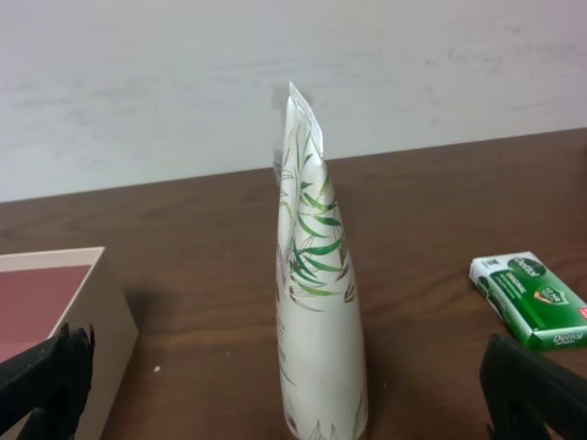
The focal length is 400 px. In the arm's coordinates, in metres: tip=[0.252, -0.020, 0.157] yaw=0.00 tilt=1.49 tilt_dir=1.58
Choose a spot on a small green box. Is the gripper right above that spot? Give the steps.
Small green box: pixel (550, 319)
Where the gripper would land: below the image
Offset right in the image: about 0.165 m
Offset up in the image: about 0.141 m
Image right, in the arm's axes = (cos(yaw), sin(yaw)) = (cos(0.00), sin(0.00)) = (1.000, 0.000)
Image up, in the arm's axes = (-sin(yaw), cos(yaw)) = (0.000, 1.000)
Move = offset right * image right + offset up * image up = 0.165 * (1.000, 0.000) + 0.141 * (0.000, 1.000) = (0.165, 0.141) m
Target = tip + move = (0.252, -0.020) + (0.165, 0.141) = (0.417, 0.121) m
Distance to move = sqrt(0.165^2 + 0.141^2) = 0.217 m
Lined up (within 0.02 m)? 0.217 >= 0.02, so no
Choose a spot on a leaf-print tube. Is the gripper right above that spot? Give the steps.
Leaf-print tube: pixel (319, 323)
Where the gripper would land: below the image
Offset right in the image: about 0.008 m
Offset up in the image: about 0.066 m
Image right, in the arm's axes = (cos(yaw), sin(yaw)) = (cos(0.00), sin(0.00)) = (1.000, 0.000)
Image up, in the arm's axes = (-sin(yaw), cos(yaw)) = (0.000, 1.000)
Move = offset right * image right + offset up * image up = 0.008 * (1.000, 0.000) + 0.066 * (0.000, 1.000) = (0.008, 0.066) m
Target = tip + move = (0.252, -0.020) + (0.008, 0.066) = (0.260, 0.046) m
Distance to move = sqrt(0.008^2 + 0.066^2) = 0.066 m
Lined up (within 0.02 m)? 0.066 >= 0.02, so no
